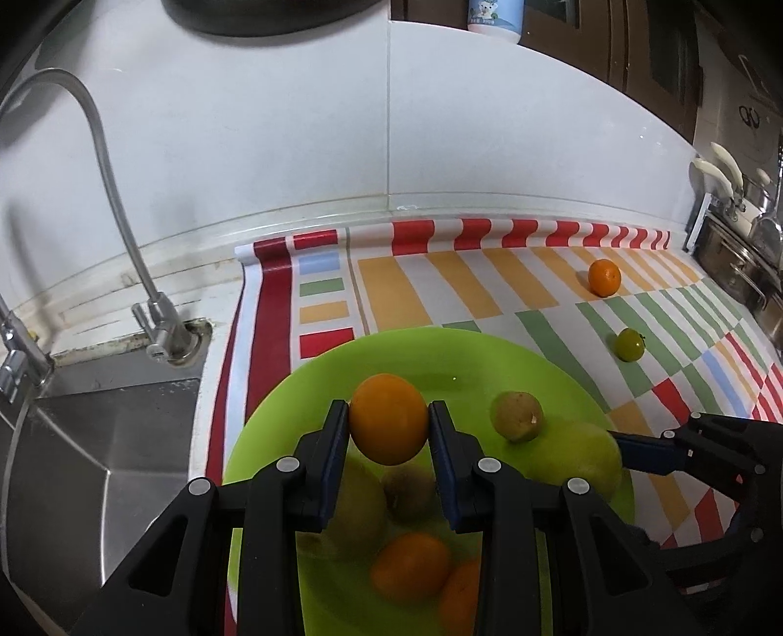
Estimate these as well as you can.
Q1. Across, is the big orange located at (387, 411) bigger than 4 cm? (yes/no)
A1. no

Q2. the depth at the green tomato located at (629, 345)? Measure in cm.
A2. It's about 19 cm away.

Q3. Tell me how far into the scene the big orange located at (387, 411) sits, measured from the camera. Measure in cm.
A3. Close to 11 cm.

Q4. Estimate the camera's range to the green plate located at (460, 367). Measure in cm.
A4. The camera is 19 cm from the green plate located at (460, 367).

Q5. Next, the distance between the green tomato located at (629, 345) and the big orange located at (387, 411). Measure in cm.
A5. My estimate is 22 cm.

